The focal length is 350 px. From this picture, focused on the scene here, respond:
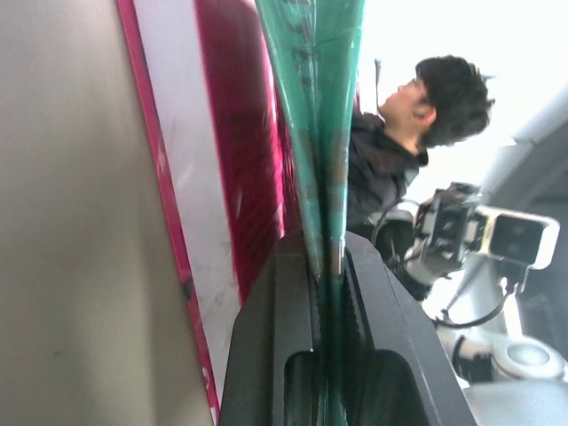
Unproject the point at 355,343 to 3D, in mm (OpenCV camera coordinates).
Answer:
(13, 24, 65)

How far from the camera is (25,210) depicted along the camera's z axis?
6.7cm

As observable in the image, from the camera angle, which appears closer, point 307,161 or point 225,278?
point 307,161

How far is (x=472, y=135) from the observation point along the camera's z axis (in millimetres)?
962

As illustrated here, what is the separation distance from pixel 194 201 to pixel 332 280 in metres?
0.044

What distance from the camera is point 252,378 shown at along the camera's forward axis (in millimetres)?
59

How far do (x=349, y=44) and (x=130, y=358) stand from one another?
0.089 m

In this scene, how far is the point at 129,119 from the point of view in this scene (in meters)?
0.086

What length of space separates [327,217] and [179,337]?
0.207 feet

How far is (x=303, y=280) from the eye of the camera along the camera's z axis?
0.069 m

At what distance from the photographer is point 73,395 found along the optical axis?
0.244ft

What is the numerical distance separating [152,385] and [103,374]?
1.7 centimetres

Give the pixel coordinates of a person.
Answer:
[409,151]

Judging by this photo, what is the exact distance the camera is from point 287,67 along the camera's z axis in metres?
0.065

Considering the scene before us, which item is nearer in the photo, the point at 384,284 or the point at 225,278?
the point at 384,284

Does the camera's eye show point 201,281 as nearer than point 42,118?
No

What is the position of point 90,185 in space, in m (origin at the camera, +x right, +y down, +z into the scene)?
(-0.044, -0.007, 0.079)

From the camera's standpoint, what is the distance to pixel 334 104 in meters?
0.066
